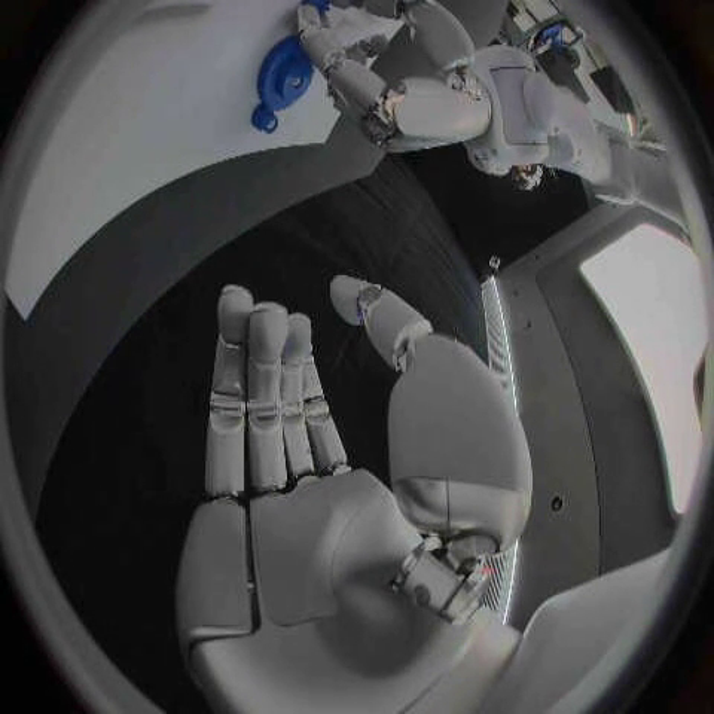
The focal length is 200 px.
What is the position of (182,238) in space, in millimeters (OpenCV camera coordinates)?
(-184, -102, 158)

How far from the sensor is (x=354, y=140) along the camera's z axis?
33.8 centimetres

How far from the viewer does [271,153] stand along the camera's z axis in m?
0.193

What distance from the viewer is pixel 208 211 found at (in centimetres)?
17.2

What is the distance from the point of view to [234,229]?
9.68 inches

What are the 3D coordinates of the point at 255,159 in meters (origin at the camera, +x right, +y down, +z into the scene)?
(-0.114, -0.185, 0.178)

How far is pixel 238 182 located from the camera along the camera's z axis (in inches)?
7.20

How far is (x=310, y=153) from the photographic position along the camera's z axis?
0.863 ft

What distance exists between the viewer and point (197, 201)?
14.5cm

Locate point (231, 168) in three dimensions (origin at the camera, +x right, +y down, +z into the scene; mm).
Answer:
(-129, -160, 156)

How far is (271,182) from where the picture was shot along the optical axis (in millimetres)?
241

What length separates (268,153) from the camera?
18.8cm
